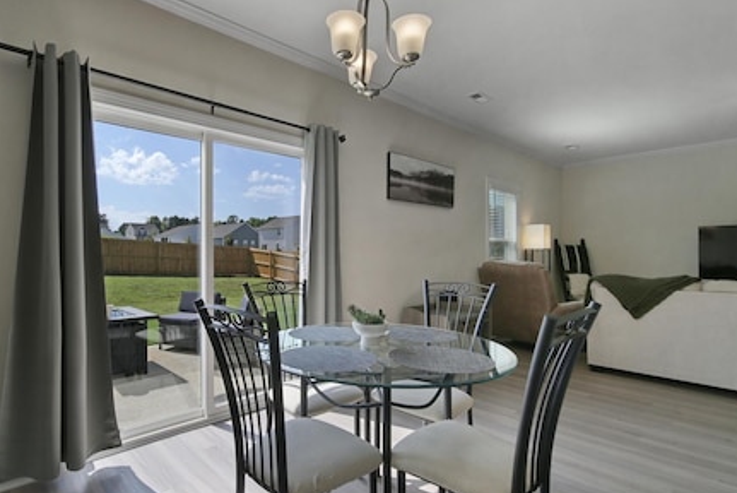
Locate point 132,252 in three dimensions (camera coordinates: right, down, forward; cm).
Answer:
(-144, 4, 225)

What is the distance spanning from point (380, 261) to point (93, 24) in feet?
9.34

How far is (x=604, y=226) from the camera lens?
7.27m

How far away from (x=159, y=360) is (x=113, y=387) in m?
0.35

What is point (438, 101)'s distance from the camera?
4.37 metres

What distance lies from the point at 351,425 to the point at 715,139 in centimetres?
637

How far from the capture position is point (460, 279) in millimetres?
5182

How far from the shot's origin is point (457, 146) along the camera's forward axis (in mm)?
5112

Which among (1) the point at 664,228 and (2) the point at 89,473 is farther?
(1) the point at 664,228

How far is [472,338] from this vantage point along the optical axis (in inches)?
85.3

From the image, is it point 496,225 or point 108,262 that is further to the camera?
point 496,225

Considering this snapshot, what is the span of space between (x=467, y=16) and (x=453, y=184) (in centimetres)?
239

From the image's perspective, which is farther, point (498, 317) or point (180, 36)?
point (498, 317)

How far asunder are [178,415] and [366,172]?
2530 millimetres

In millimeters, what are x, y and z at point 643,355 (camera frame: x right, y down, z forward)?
(2397, 987, 4173)

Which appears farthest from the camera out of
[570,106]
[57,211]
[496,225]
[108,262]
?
[496,225]

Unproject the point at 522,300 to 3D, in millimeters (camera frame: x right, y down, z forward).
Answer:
(1678, 625, 5060)

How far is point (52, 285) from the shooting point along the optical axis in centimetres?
166

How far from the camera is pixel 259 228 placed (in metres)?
2.97

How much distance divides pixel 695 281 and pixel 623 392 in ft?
4.03

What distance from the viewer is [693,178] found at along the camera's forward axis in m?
6.60

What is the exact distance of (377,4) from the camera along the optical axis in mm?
2572

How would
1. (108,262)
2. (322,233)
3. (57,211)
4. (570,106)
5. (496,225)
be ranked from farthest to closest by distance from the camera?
(496,225)
(570,106)
(322,233)
(108,262)
(57,211)
